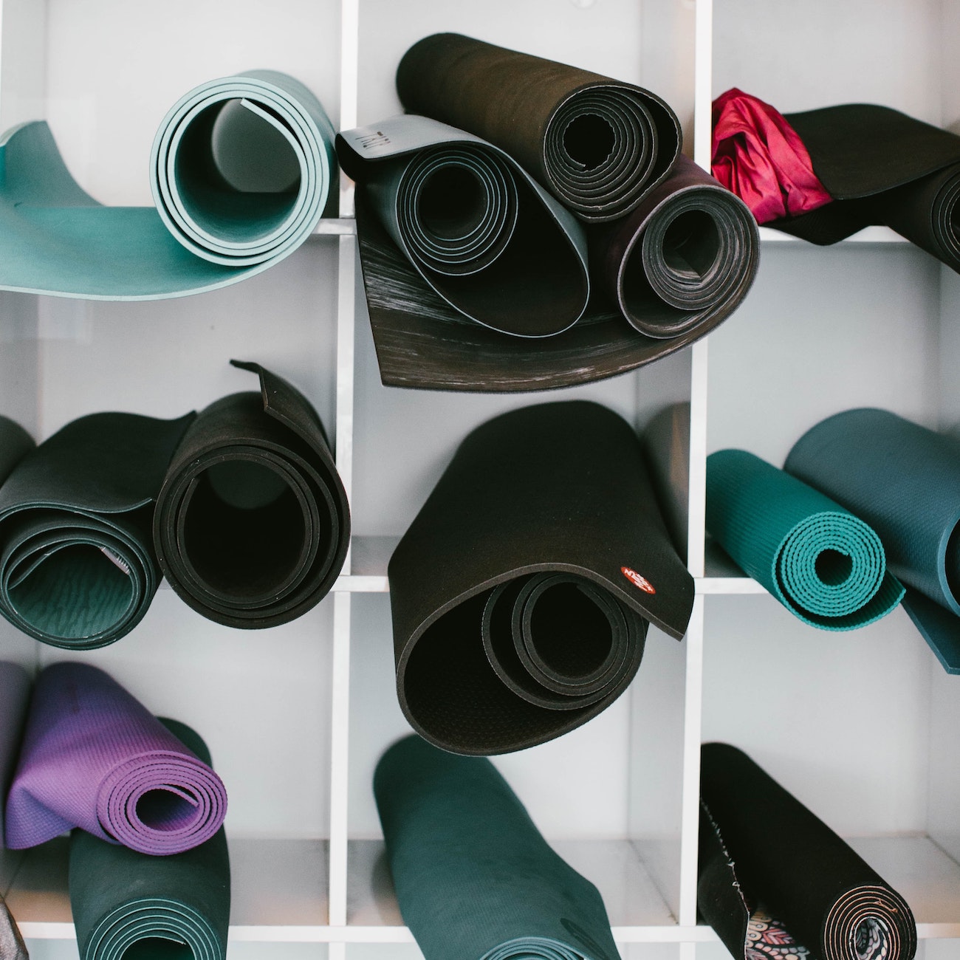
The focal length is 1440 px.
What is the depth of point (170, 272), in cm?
124.2
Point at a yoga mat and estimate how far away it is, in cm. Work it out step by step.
Position in the image: (532, 582)
Opposite edges: (454, 752), (607, 412)
Size in the image = sqrt((607 - 454)**2 + (752 - 412)**2) = 373 px
True size ~ 33.2 cm
Distance from the camera = focal length * true size / size in the image = 1440 * 33.2 / 373 = 128.2 cm
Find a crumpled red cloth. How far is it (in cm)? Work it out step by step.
Position in the image: (762, 159)
Opposite edges: (717, 97), (802, 212)
Size in the image = sqrt((802 - 717)**2 + (212 - 97)**2) = 143 px
True size ~ 14.0 cm
Distance from the camera = focal length * true size / size in the image = 1440 * 14.0 / 143 = 141.0 cm
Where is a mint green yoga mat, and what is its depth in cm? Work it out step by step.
Position in the image: (799, 543)
Opposite edges: (707, 466), (885, 615)
Size in the image = sqrt((885 - 707)**2 + (615 - 466)**2) = 232 px
True size ~ 21.9 cm
Distance from the camera = focal length * true size / size in the image = 1440 * 21.9 / 232 = 135.9 cm
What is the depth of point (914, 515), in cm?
134.6
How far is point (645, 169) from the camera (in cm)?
121.6
